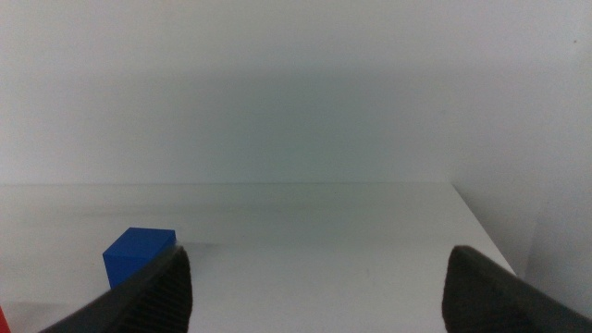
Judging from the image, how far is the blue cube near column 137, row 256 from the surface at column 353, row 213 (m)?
About 0.29 m.
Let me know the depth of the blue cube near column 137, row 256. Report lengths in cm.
About 39 cm.
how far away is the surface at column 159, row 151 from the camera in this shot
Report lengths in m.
About 0.66 m.
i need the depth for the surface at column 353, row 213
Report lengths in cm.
About 57 cm.
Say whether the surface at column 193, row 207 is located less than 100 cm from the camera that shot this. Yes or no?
Yes.
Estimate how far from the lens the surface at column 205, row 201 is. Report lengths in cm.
About 62 cm.
